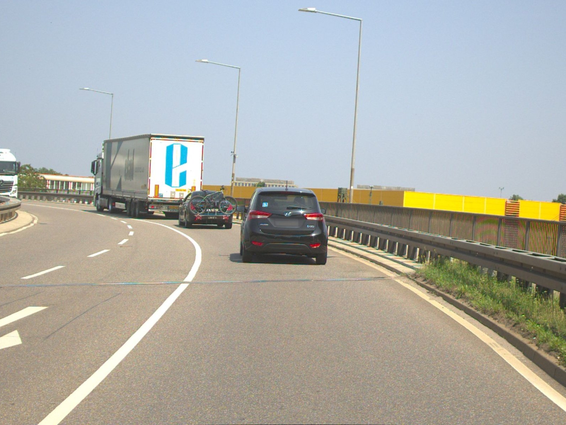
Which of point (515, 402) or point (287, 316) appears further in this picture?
point (287, 316)

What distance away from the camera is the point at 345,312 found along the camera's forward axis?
51.1 feet

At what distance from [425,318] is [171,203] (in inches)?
1645

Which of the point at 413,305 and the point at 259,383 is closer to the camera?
the point at 259,383

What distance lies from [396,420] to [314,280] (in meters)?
12.9

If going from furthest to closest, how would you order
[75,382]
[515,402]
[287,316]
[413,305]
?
[413,305] > [287,316] > [75,382] > [515,402]

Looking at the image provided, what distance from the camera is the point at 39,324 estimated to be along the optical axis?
13.7m

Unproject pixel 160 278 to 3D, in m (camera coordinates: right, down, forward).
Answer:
(-2.09, 1.11, 20.60)

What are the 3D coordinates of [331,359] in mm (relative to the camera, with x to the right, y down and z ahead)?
(449, 1348, 11212)

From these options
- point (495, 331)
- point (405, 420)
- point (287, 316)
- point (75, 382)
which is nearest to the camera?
point (405, 420)

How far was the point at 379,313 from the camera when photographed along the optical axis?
1570 centimetres

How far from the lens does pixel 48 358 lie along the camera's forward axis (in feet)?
36.6

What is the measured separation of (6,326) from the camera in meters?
13.4

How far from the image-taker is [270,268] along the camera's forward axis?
2375cm

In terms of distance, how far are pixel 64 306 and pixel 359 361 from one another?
18.6 ft

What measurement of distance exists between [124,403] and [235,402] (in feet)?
2.62

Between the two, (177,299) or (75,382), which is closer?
(75,382)

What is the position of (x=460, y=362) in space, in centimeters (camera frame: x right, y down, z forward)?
(164, 137, 1118)

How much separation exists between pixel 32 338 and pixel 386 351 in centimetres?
359

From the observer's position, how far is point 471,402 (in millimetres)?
9077

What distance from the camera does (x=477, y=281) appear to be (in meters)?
17.7

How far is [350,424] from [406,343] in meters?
4.48

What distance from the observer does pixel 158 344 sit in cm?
1201
